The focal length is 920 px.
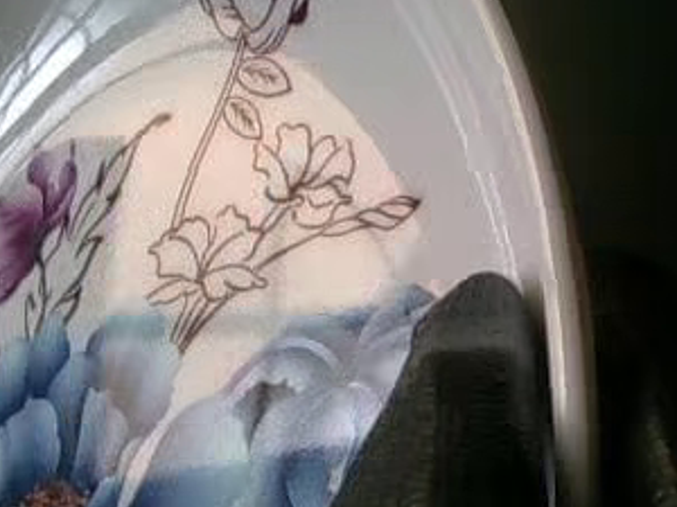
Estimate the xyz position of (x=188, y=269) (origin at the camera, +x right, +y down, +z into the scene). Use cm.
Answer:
(-2.4, 0.2, 15.3)

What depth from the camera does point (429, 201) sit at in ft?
0.388

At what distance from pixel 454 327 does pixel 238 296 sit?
0.071 m

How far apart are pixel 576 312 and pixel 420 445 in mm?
19

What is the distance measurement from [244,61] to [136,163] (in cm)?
3.0

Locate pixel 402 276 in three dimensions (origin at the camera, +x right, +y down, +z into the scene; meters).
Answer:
(0.009, 0.003, 0.121)

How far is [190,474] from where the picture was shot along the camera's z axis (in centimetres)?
13.5

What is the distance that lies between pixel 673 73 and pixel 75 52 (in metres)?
0.119

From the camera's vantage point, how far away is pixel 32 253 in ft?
0.602

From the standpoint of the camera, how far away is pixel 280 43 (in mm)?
151

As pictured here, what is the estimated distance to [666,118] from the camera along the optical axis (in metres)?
0.167

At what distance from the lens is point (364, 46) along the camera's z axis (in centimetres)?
13.3

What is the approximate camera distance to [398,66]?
0.125 meters

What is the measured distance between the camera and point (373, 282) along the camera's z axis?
12.4 centimetres

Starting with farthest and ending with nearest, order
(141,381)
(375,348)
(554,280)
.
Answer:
1. (141,381)
2. (375,348)
3. (554,280)

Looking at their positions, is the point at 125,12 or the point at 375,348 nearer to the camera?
the point at 375,348

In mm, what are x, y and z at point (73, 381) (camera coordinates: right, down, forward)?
(-44, 21, 161)

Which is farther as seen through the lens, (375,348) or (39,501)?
(39,501)

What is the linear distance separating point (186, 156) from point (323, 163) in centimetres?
3.5

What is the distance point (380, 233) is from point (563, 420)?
59 mm

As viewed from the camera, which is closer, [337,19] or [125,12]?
[337,19]

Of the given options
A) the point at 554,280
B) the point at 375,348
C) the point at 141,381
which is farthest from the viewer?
the point at 141,381

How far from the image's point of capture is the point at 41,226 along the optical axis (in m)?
0.185
